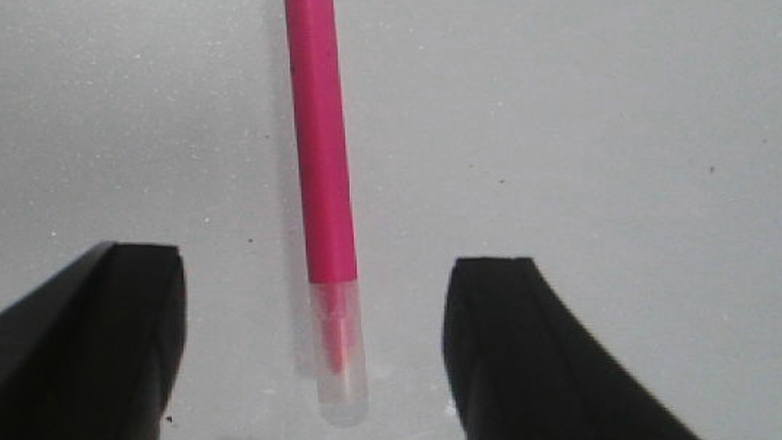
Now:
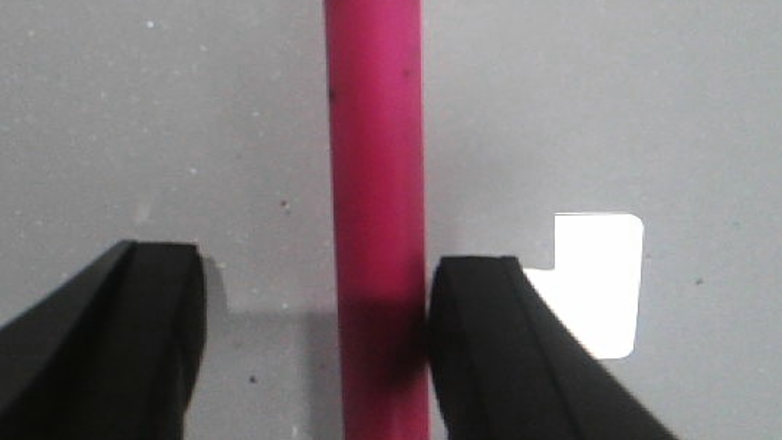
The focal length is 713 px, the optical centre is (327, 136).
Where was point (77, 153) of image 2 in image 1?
[152, 114]
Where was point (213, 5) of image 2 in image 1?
[227, 35]
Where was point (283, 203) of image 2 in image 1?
[265, 142]
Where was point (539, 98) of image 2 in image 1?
[403, 83]
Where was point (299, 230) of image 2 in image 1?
[274, 158]
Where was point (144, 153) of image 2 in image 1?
[188, 114]
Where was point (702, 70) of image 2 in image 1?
[490, 68]
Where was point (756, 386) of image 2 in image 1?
[550, 253]
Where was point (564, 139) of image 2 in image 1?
[419, 105]
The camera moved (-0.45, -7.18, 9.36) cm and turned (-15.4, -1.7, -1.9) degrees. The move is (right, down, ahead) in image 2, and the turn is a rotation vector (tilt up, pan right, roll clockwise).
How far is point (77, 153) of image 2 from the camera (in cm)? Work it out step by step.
Match in image 1: (152, 114)
Lens distortion: small
Corrected for the turn = (152, 114) rotated by (15.4, 1.7, 1.9) degrees = (171, -89)
Parallax in y = -89 - 153 = -242 px
Pixels from centre = -89 - 136 = -225 px
Depth = (focal length * move down - pixels from centre * move ahead) / parallax = (713 * (-7.18) - (-225) * 9.36) / (-242) = (-5119.34 - (-2106)) / (-242) = -3013.34 / (-242) = 12.5 cm
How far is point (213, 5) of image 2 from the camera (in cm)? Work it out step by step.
Match in image 1: (227, 35)
Lens distortion: small
Corrected for the turn = (227, 35) rotated by (15.4, 1.7, 1.9) degrees = (249, -176)
Parallax in y = -176 - 5 = -181 px
Pixels from centre = -176 - 136 = -312 px
Depth = (focal length * move down - pixels from centre * move ahead) / parallax = (713 * (-7.18) - (-312) * 9.36) / (-181) = (-5119.34 - (-2920.32)) / (-181) = -2199.02 / (-181) = 12.1 cm
